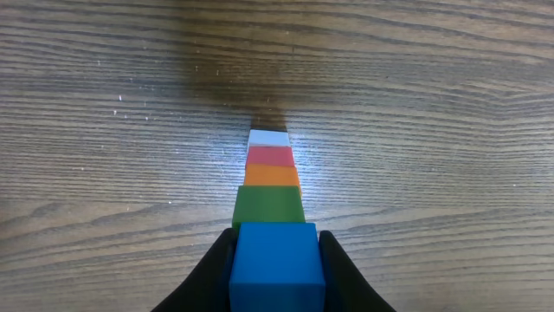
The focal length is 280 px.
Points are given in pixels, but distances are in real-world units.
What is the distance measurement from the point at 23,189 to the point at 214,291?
221 millimetres

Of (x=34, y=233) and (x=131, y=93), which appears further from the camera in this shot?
(x=34, y=233)

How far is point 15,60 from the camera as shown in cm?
17.3

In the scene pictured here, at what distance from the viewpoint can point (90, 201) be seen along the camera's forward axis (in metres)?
0.210

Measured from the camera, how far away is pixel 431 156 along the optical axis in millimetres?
203

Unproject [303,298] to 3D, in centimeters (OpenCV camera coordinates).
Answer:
(0.6, 3.1, 6.3)

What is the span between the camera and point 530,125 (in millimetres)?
196

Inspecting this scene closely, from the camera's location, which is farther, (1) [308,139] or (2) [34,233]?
(2) [34,233]

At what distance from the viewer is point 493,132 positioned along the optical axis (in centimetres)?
19.8

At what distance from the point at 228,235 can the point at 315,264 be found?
2.8 cm

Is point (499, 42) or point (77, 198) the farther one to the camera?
point (77, 198)

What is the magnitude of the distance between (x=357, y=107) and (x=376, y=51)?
0.118ft

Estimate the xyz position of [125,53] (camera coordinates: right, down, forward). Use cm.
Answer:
(-9.2, -6.5, 17.3)

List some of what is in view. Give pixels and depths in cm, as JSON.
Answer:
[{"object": "red cube", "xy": [270, 156], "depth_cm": 15.4}, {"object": "white cube", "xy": [269, 137], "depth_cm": 18.2}, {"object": "green cube", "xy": [269, 206], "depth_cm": 10.9}, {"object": "blue cube", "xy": [277, 273], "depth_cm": 7.4}, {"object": "orange cube", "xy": [273, 176], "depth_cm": 13.2}]

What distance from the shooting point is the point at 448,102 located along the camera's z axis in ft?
0.621

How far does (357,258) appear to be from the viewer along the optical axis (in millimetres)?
237

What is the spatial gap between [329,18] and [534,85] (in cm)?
14.5

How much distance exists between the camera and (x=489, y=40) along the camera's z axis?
0.175 m
